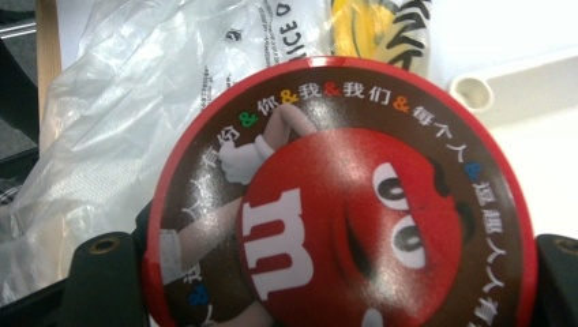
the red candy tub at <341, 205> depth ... 4.3 cm
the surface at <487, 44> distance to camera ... 23.5 cm
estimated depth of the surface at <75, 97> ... 17.8 cm
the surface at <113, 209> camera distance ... 15.5 cm
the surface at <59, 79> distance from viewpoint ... 18.2 cm
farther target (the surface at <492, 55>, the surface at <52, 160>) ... the surface at <492, 55>
